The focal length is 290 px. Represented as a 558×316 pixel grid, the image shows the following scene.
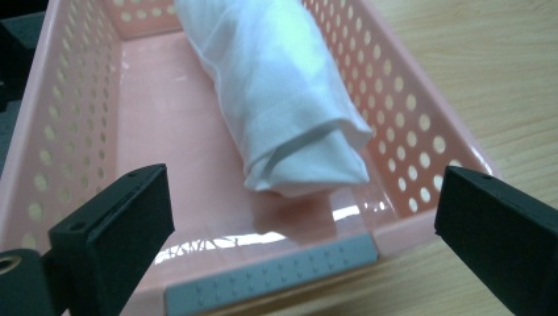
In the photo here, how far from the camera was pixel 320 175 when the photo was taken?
153 millimetres

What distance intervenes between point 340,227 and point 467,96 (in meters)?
0.181

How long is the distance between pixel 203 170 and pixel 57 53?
12.0cm

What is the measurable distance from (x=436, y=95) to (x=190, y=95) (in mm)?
202

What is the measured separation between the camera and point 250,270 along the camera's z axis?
104 millimetres

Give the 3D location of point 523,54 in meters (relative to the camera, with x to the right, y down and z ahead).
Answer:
(0.252, -0.107, 0.293)

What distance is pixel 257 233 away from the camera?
0.201 meters

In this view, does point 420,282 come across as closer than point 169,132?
Yes

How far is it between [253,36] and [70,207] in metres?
0.143

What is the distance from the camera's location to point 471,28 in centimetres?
31.6

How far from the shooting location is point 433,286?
7.17 inches

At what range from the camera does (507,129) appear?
0.246 metres

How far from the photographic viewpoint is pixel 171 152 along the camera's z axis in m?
0.233

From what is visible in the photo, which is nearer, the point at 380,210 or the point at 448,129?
the point at 448,129

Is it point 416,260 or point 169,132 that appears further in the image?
point 169,132

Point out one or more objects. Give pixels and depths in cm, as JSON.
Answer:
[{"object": "pink basket wall", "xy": [409, 125], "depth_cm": 17.1}]

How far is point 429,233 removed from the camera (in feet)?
0.370

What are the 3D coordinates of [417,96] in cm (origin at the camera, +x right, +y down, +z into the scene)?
(7.7, -3.4, 15.9)
